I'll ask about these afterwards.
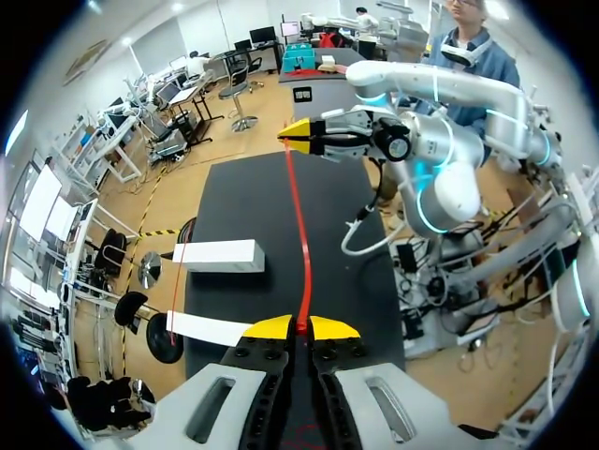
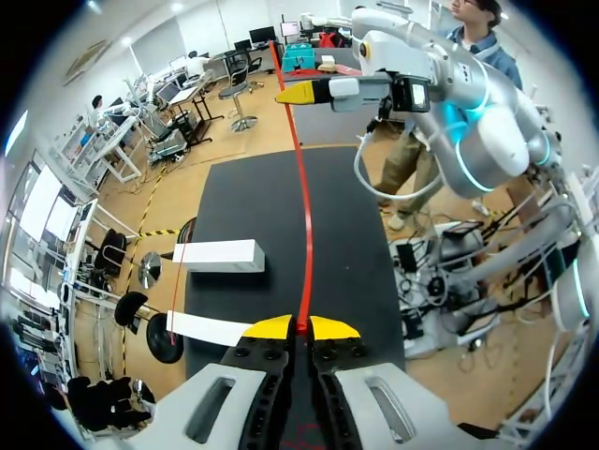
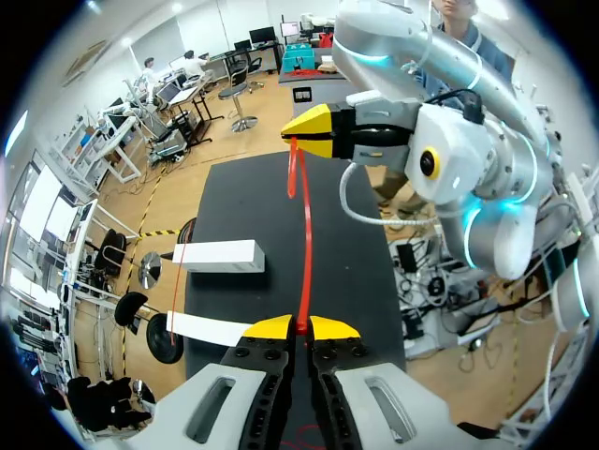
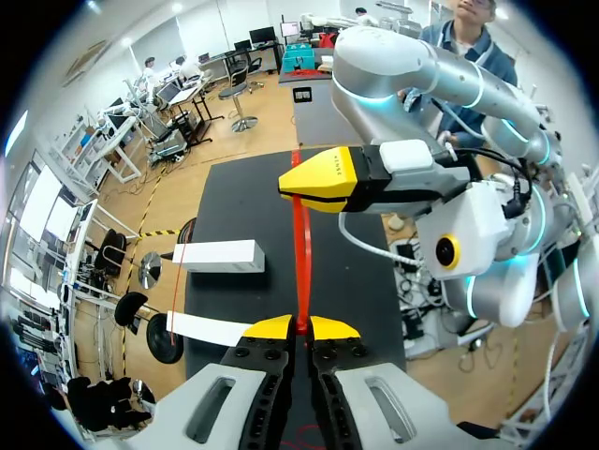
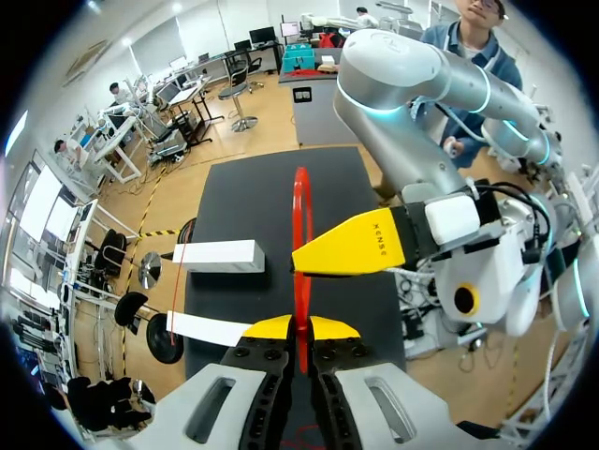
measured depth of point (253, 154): 78.4 inches
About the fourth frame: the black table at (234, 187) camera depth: 30.1 inches
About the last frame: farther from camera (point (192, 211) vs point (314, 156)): point (192, 211)
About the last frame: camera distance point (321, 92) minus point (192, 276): 30.3 inches
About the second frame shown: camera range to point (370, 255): 23.3 inches
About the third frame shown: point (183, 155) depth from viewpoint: 85.6 inches
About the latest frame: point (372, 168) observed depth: 67.5 inches
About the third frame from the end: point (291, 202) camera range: 27.7 inches
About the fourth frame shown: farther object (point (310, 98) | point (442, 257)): point (310, 98)
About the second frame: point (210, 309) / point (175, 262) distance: 7.3 inches
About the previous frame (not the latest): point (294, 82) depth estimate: 50.5 inches
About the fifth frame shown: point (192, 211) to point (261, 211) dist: 55.2 inches
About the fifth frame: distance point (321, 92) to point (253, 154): 39.1 inches
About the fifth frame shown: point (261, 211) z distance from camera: 27.4 inches
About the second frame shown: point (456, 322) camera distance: 31.3 inches
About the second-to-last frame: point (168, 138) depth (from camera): 76.0 inches
